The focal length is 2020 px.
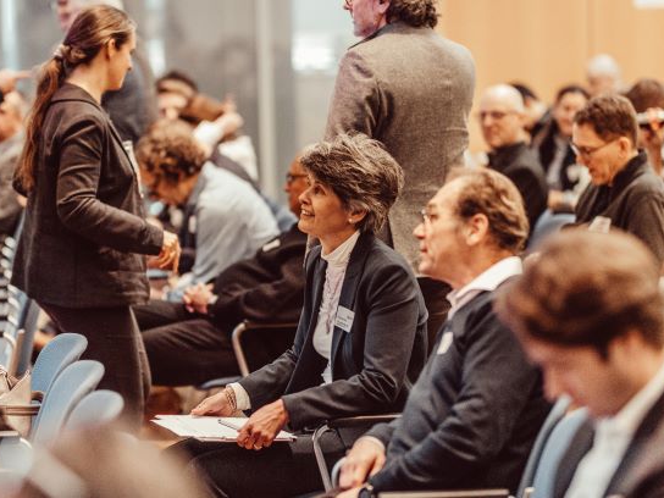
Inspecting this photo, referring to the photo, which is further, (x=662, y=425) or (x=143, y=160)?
(x=143, y=160)

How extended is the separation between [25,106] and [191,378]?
5425mm

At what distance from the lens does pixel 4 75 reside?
7.69 metres

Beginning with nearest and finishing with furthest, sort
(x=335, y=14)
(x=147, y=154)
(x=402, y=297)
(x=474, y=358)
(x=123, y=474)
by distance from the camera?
(x=123, y=474)
(x=474, y=358)
(x=402, y=297)
(x=147, y=154)
(x=335, y=14)

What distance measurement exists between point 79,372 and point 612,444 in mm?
1527

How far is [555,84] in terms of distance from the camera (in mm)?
16186

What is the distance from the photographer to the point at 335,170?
4909 mm

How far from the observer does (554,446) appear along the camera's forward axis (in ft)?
11.4

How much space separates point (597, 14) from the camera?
16.0 meters

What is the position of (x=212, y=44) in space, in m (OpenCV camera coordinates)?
(-0.93, -1.59, 15.71)

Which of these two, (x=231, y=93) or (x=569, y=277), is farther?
(x=231, y=93)

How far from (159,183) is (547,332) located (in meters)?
6.24

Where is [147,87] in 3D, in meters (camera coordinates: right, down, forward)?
(-0.83, -0.73, 9.05)

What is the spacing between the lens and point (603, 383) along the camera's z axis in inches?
101

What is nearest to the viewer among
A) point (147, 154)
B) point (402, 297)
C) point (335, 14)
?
point (402, 297)

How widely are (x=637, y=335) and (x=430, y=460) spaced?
4.15ft

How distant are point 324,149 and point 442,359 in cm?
112

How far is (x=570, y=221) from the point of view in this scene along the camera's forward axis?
780 cm

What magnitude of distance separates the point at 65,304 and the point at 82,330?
0.12 m

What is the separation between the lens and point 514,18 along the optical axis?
15994 millimetres

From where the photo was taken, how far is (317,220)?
4934 millimetres

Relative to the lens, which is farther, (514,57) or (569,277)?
(514,57)

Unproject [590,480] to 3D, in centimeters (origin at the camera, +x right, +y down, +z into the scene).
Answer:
(36, 32, 278)
